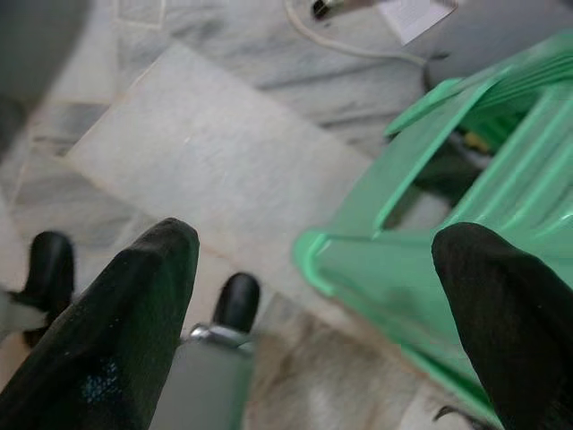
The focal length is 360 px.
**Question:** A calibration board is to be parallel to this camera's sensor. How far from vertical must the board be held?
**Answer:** around 86 deg

